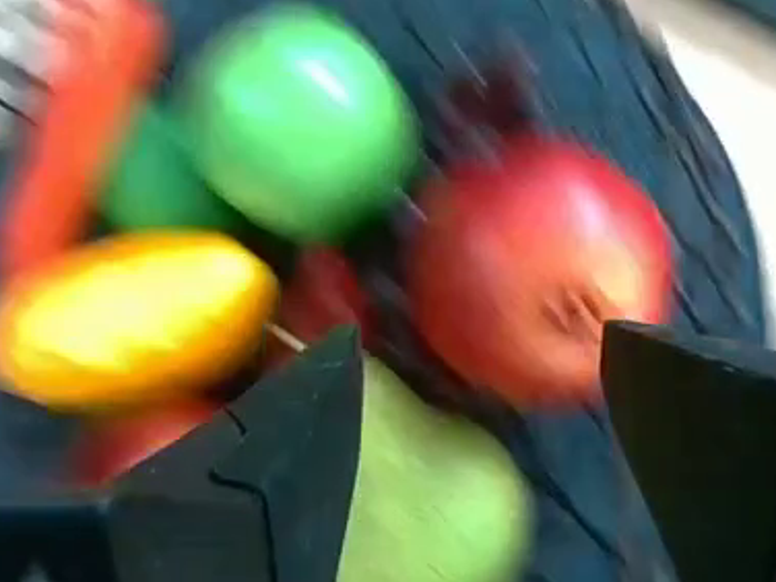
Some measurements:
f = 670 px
To reach the red fruit at x=124, y=438 starting at the green pear at x=436, y=545, which would be the wrong way to move in the image, left or right?
A: left
B: right
B: right
If the image were flipped only top to bottom, which side of the wrinkled red chilli pepper at x=106, y=34 would the green pear at x=436, y=545 be on, left or right?
A: left
B: right
B: right
Seen from the camera, would moving rightward make the gripper's sideways miss of the wrinkled red chilli pepper at x=106, y=34 worse?
A: no
B: yes
B: yes
If the camera swivels sideways, in which direction, left or right, does the red fruit at x=124, y=438 get centred before it is lost?
A: left
B: right
A: left
